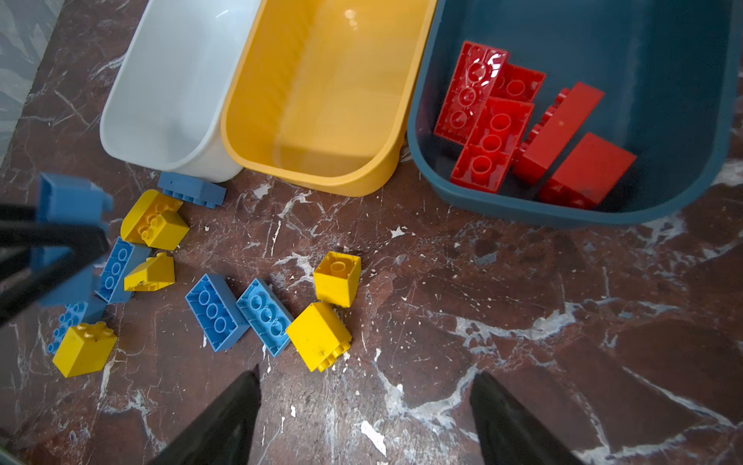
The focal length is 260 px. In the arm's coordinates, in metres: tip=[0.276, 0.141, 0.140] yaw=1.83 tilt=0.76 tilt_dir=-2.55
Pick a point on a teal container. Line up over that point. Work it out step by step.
Teal container: pixel (543, 211)
Where the gripper would land: (406, 336)
Error right in the picture ≈ 0.090 m
Error up in the picture ≈ 0.072 m
Picture right, in the arm's axes = (cos(yaw), sin(yaw)) = (cos(1.83), sin(1.83)) = (-0.256, 0.967)
Picture up, in the arm's axes = (-sin(yaw), cos(yaw)) = (-0.967, -0.256)
Move = error right · picture right + error up · picture up = 0.090 · (-0.256, 0.967) + 0.072 · (-0.967, -0.256) = (-0.093, 0.069) m
Goal = tip + move = (0.276, 0.141) + (-0.093, 0.069) = (0.183, 0.210) m
Length of the move = √((-0.093)² + 0.069²) = 0.116 m
Lined up to begin with (within 0.02 m)? 0.116 ≥ 0.02, so no
